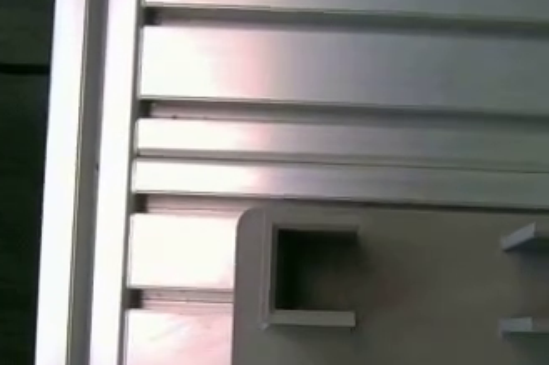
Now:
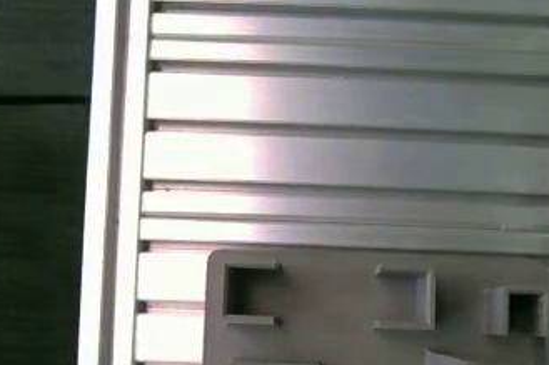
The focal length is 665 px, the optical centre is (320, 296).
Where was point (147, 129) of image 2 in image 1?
[143, 22]
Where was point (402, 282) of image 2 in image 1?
[541, 261]
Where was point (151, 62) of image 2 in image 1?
out of view
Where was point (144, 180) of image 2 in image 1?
[138, 102]
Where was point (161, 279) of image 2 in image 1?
[163, 256]
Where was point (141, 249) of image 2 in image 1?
[133, 207]
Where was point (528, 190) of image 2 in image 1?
out of view
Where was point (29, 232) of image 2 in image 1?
[11, 221]
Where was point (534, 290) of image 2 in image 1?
out of view
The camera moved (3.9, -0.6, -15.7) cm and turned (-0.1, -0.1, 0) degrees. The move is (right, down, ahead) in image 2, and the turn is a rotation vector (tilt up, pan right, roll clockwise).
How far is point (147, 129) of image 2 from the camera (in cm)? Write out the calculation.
In image 1: (143, 22)
Lens distortion: small
With the camera's turn undone = (143, 22) rotated by (0.1, 0.1, 0) degrees = (144, 21)
Parallax in y = 21 - 129 = -108 px
Pixels from centre = 21 - 296 = -275 px
Depth = (focal length * move down - pixels from centre * move ahead) / parallax = (665 * (-0.6) - (-275) * (-15.7)) / (-108) = (-399 - 4317.5) / (-108) = -4716.5 / (-108) = 43.7 cm
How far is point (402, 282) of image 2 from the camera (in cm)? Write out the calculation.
In image 1: (541, 261)
Lens distortion: small
With the camera's turn undone = (541, 261) rotated by (0.1, 0.1, 0) degrees = (542, 260)
Parallax in x = 542 - 402 = 140 px
Pixels from centre = 542 - 320 = 222 px
Depth = (focal length * move right - pixels from centre * move ahead) / parallax = (665 * 3.9 - 222 * (-15.7)) / 140 = (2593.5 - (-3485.4)) / 140 = 6078.9 / 140 = 43.4 cm
